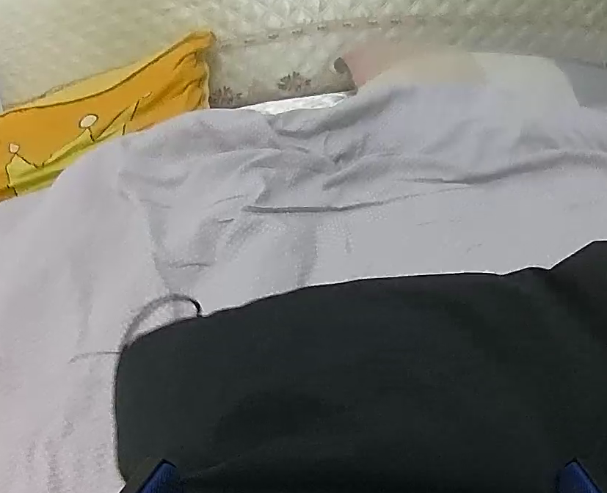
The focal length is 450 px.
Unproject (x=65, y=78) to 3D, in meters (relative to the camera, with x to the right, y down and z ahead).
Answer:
(-0.610, -0.448, 0.987)

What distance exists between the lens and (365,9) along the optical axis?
955 mm

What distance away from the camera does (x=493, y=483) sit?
9.8 cm

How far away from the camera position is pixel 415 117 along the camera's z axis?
59.9cm

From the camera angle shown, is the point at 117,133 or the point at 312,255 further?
the point at 117,133

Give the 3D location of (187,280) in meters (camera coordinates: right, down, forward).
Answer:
(-0.110, 0.029, 0.417)

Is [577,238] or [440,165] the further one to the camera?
[440,165]

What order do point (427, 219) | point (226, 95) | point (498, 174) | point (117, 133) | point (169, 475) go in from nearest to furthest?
point (169, 475) → point (427, 219) → point (498, 174) → point (117, 133) → point (226, 95)

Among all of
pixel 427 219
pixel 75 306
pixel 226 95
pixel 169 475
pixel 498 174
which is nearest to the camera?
pixel 169 475

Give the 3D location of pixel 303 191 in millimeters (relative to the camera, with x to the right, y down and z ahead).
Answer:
(-1, -63, 523)

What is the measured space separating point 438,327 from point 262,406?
6.0 cm

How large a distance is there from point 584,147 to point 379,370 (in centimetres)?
58.9

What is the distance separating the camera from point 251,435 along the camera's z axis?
12.4cm

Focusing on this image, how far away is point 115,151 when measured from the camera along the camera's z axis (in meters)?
0.59

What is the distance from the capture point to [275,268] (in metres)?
0.43

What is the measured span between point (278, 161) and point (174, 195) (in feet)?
0.43

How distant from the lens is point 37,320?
406 mm

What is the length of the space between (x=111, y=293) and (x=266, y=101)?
2.528 ft

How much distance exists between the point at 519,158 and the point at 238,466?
54.8cm

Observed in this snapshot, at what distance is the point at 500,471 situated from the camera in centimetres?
10.0

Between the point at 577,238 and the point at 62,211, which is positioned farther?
the point at 62,211

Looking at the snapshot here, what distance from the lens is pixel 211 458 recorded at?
0.12m

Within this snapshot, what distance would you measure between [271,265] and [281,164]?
0.17 meters
